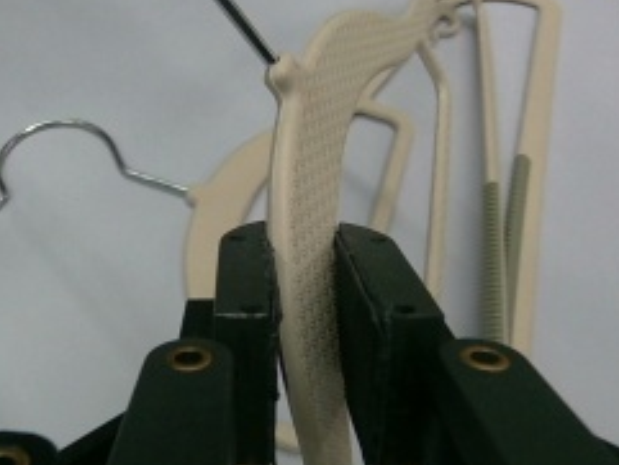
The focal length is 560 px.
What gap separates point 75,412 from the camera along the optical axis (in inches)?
6.27

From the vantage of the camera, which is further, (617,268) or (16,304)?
(617,268)

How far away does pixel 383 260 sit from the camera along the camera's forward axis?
0.090 m

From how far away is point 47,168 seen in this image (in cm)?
20.8

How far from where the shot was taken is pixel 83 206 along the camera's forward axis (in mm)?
201

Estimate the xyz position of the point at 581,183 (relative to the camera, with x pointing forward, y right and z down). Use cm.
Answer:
(24.8, 11.4, -2.1)

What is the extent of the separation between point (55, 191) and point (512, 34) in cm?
24.2

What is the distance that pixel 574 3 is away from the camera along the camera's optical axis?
0.329 m

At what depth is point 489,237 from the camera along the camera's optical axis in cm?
22.2

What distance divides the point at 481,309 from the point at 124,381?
4.89 inches

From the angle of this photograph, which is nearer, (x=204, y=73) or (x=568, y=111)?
(x=204, y=73)

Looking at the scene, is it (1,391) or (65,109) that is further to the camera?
(65,109)

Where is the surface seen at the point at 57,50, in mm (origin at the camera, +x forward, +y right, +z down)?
(246, -116, -84)

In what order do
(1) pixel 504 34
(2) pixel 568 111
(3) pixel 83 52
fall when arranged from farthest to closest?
1. (1) pixel 504 34
2. (2) pixel 568 111
3. (3) pixel 83 52

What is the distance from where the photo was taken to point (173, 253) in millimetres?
196

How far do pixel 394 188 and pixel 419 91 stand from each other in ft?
0.211

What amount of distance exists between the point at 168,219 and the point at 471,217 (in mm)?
118

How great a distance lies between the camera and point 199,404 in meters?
0.059

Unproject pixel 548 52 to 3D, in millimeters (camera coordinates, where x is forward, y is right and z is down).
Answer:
(296, 120, -91)

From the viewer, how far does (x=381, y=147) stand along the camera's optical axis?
24.2 cm

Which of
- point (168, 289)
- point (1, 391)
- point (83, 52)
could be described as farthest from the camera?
point (83, 52)

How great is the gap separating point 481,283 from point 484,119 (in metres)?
0.088

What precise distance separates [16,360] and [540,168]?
216mm
